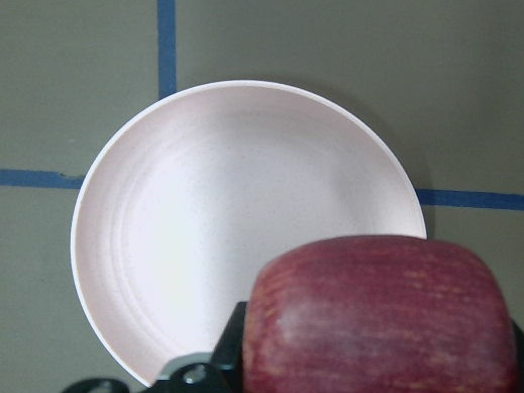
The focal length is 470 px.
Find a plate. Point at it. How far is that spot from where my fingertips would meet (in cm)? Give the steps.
Where the fingertips would meet: pixel (365, 324), depth ≈ 15.9 cm
Plate: pixel (229, 175), depth ≈ 27.4 cm
Ahead = object depth - fingertip depth = 27.4 - 15.9 = 11.5 cm
Right of the fingertips ≈ -7.0 cm
Down from the fingertips ≈ -5.8 cm
Distance = sqrt(ahead^2 + right^2 + down^2) = sqrt(11.5^2 + (-7.0)^2 + (-5.8)^2) = 14.7 cm
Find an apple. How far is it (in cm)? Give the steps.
Position in the image: (380, 348)
Edges: (243, 344), (514, 344)
Apparent size = 514 - 243 = 271 px
Actual size ≈ 6.7 cm
Depth = focal length * actual size / apparent size = 470 * 6.7 / 271 = 11.6 cm
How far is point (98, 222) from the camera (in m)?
0.265
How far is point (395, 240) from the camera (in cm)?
13.2
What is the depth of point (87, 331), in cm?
30.1
